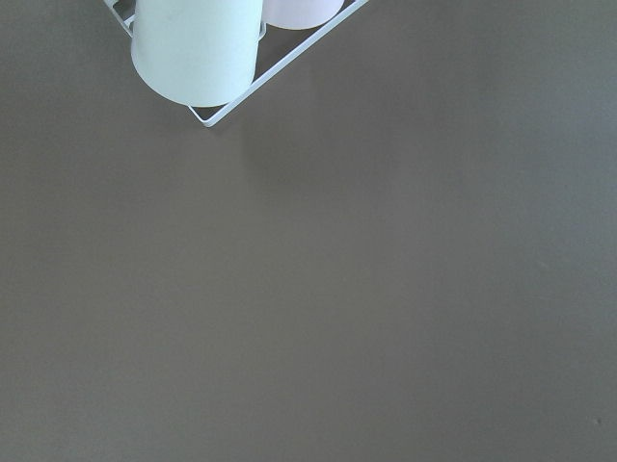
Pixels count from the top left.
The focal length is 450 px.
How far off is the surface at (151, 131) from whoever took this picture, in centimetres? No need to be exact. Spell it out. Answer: Thirty-seven centimetres
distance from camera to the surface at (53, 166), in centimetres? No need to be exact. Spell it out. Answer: Thirty-six centimetres
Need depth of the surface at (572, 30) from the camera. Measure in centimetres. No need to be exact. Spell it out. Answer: Thirty-seven centimetres
